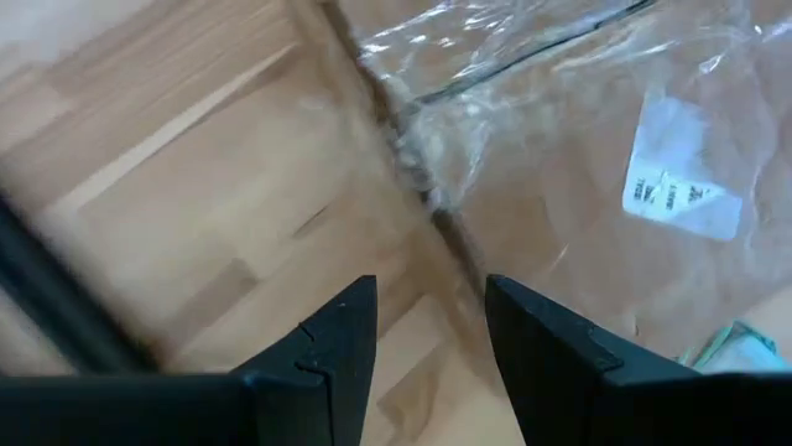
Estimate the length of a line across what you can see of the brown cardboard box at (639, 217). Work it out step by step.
Real span ≈ 19.7 cm
Endpoints: (566, 45), (693, 342)
Apparent span = sqrt((693 - 566)^2 + (342 - 45)^2) = 323 px
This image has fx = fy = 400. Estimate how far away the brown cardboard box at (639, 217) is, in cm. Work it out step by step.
Distance = focal length * real span / apparent span = 400 * 19.7 / 323 = 24.4 cm
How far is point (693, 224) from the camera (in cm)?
24.7
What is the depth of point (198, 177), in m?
0.213
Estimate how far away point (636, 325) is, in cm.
23.8
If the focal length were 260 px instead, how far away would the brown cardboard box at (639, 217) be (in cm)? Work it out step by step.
Distance = focal length * real span / apparent span = 260 * 19.7 / 323 = 15.9 cm
